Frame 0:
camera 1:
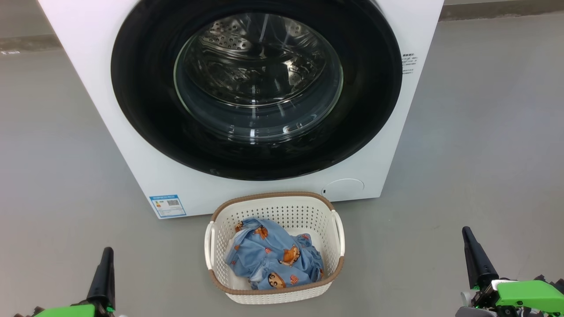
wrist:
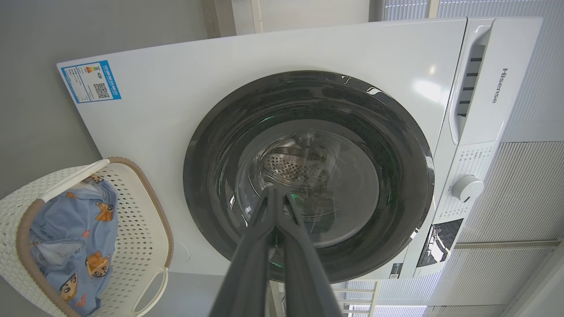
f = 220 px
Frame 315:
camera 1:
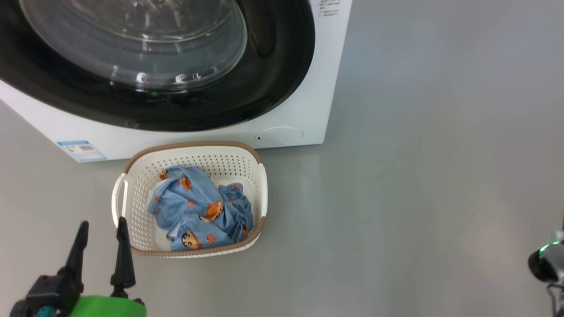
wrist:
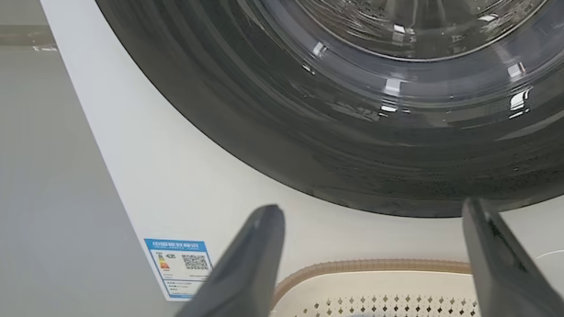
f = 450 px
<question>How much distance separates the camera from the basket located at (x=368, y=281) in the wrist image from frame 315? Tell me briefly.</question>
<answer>462 mm from the camera.</answer>
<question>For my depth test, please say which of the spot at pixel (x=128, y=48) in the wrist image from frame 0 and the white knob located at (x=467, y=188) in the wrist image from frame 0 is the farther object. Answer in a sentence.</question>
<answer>The spot at pixel (x=128, y=48) in the wrist image from frame 0 is farther.</answer>
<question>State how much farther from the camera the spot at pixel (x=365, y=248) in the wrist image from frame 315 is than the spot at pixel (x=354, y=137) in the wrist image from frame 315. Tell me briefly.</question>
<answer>Roughly 112 mm.</answer>
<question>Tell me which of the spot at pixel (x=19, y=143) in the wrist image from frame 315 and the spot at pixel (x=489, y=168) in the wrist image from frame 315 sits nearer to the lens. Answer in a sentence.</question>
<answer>The spot at pixel (x=489, y=168) in the wrist image from frame 315 is closer to the camera.</answer>
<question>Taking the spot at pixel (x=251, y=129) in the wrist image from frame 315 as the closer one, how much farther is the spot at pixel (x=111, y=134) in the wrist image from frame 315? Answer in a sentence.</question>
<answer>The spot at pixel (x=111, y=134) in the wrist image from frame 315 sits 66 mm further back.</answer>
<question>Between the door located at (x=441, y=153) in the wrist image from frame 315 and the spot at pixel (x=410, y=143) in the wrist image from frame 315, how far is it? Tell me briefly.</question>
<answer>~27 mm</answer>
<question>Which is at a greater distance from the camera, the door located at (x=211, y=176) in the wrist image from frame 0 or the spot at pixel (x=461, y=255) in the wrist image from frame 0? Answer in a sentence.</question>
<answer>The spot at pixel (x=461, y=255) in the wrist image from frame 0 is deeper.</answer>
